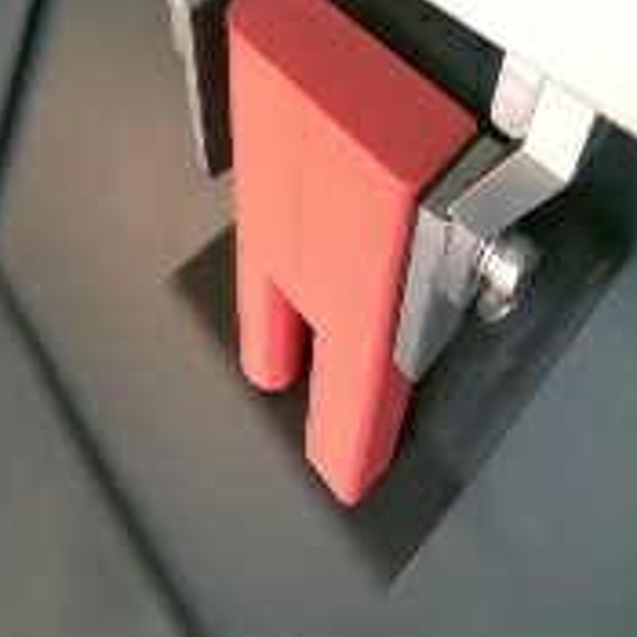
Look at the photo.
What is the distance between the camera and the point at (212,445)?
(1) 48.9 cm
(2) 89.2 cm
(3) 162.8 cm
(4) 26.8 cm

4

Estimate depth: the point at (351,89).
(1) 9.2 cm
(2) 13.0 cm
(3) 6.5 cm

2

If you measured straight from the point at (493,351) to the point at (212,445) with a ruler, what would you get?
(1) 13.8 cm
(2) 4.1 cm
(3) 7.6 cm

1

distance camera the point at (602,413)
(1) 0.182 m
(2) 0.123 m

1

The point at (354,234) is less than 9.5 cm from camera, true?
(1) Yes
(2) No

2

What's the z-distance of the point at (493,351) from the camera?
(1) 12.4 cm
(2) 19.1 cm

2

